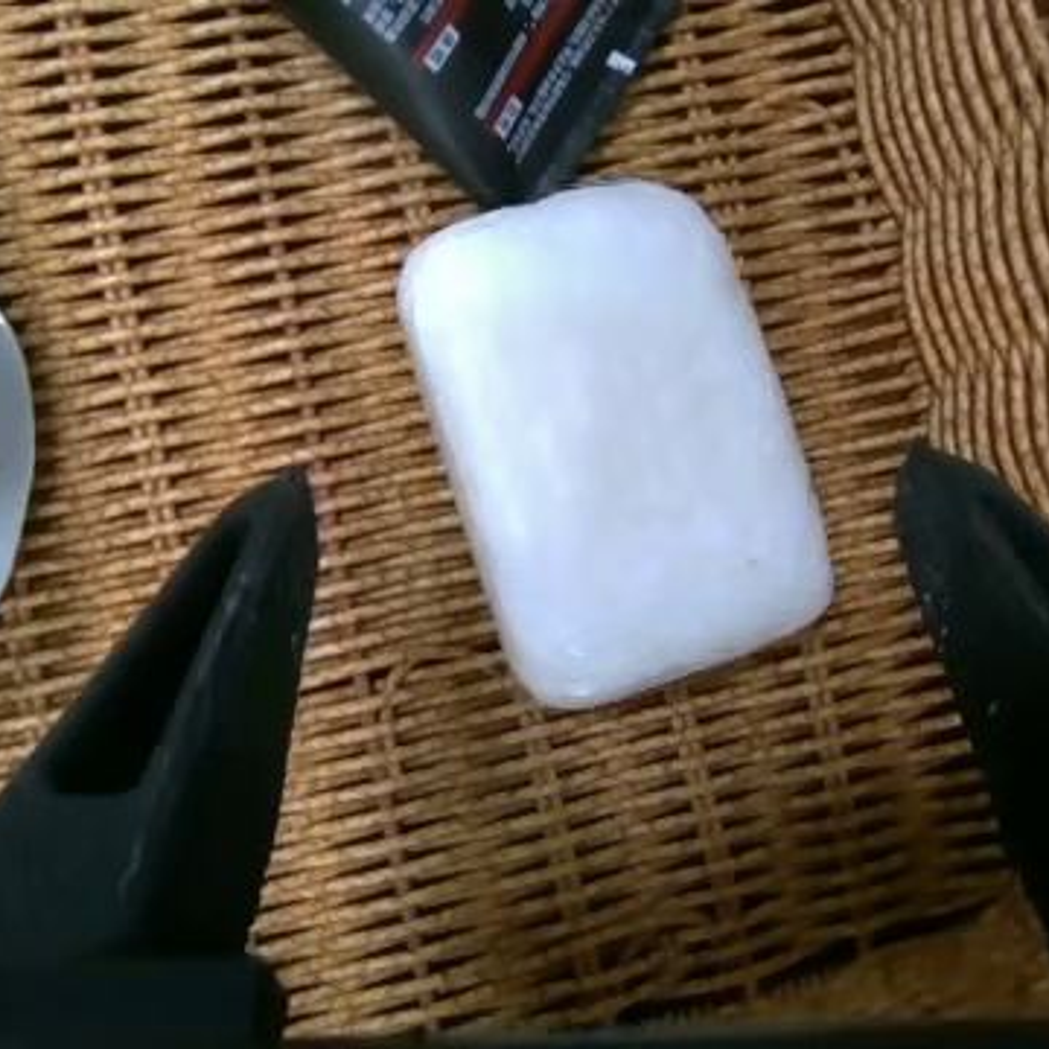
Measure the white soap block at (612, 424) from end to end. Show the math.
Actual size ≈ 8.3 cm
Edge pixels: (541, 202), (691, 671)
Size in the image = √((691 - 541)² + (671 - 202)²) = 492 px
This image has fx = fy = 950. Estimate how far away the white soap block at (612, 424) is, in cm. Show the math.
Distance from the camera = focal length · actual size / size in the image = 950 · 8.3 / 492 = 16.0 cm
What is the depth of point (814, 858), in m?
0.185
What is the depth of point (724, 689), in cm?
18.5
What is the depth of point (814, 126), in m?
0.192
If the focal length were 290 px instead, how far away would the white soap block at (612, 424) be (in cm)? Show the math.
Distance from the camera = focal length · actual size / size in the image = 290 · 8.3 / 492 = 4.9 cm
